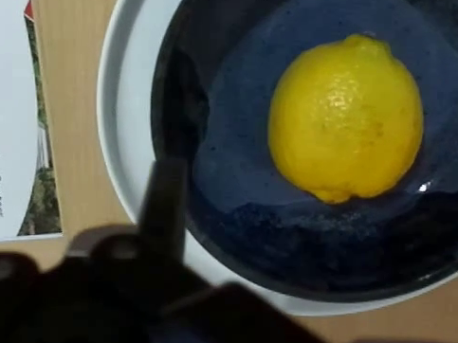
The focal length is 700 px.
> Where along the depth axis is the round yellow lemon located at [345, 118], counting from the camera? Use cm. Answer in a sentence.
The round yellow lemon located at [345, 118] lies at roughly 29 centimeters from the camera.
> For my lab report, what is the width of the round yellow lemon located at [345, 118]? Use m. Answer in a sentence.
The width of the round yellow lemon located at [345, 118] is 0.07 meters.
